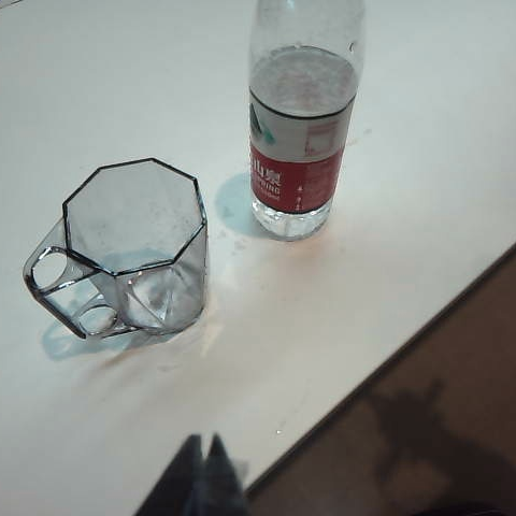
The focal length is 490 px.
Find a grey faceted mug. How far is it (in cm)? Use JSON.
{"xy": [127, 246], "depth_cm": 35.7}
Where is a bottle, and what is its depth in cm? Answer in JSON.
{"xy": [305, 42], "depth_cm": 25.9}
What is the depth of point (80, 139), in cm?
44.5
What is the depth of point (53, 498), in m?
0.29
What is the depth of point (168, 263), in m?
0.26
